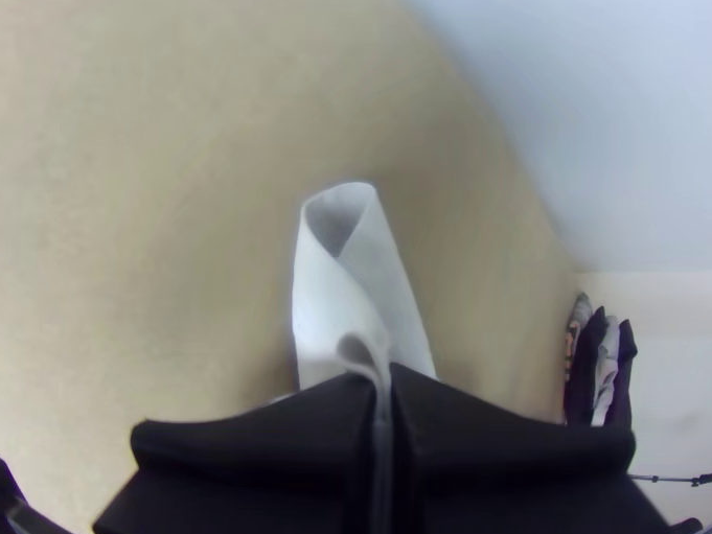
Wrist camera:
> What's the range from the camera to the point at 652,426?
Around 49.0 in.
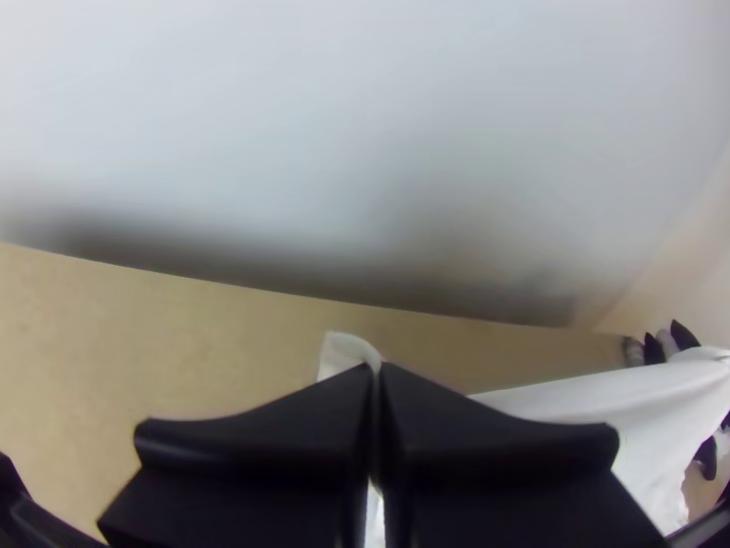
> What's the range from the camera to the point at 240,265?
Around 18.7 in.
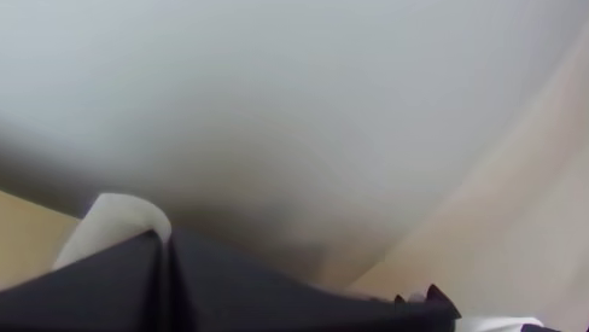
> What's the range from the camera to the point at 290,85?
Around 23.1 in.
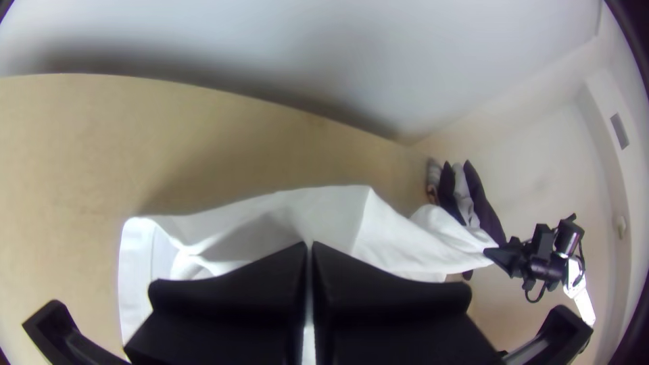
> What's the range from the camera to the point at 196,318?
Around 1.6 in.
